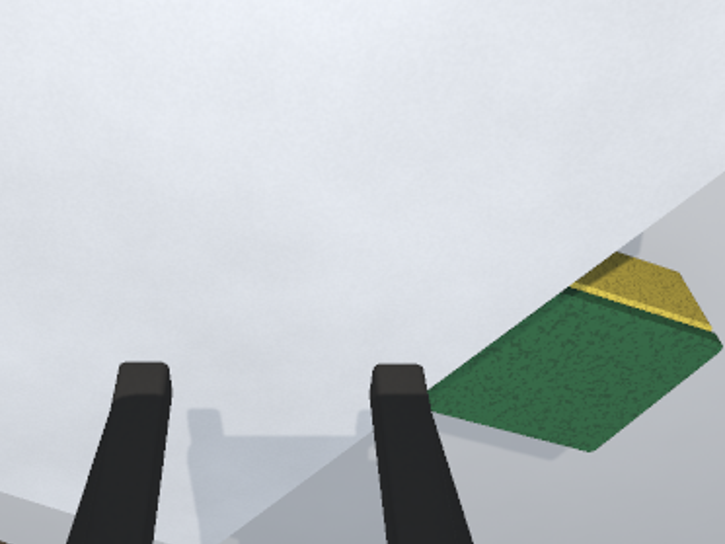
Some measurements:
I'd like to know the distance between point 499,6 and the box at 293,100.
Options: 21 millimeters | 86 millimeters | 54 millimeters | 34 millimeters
34 millimeters
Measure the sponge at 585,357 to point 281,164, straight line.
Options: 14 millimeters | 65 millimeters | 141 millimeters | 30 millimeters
141 millimeters
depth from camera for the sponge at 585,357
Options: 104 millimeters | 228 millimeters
228 millimeters
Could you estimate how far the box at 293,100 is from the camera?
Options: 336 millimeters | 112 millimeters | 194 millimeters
112 millimeters
